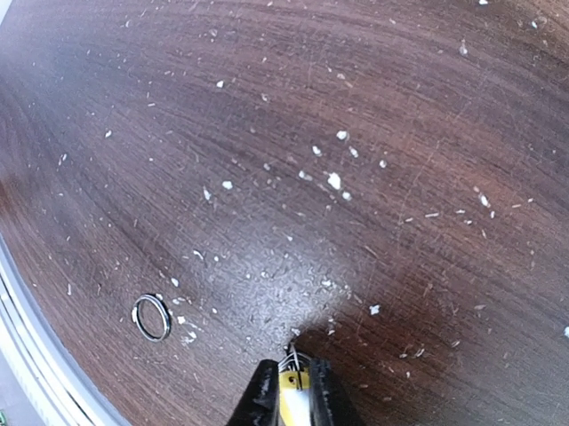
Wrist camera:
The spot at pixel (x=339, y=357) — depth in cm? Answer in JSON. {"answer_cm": 9.6}
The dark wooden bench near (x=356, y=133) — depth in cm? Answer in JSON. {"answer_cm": 9.4}
